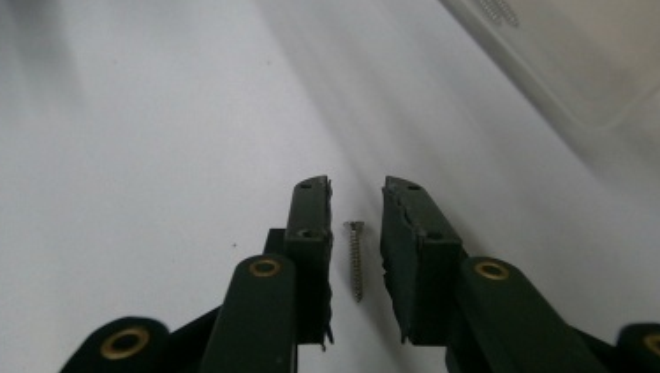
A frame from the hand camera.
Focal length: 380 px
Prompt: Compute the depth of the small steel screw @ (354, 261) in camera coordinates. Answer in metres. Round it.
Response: 0.12 m

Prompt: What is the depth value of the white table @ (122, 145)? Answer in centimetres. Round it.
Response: 15 cm

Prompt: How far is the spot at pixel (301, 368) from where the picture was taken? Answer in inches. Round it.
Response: 5 in

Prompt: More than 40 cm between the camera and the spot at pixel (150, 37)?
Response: No

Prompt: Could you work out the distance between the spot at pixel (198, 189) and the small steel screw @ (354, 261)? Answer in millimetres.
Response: 62 mm

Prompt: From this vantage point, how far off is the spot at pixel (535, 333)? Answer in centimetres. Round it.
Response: 5 cm

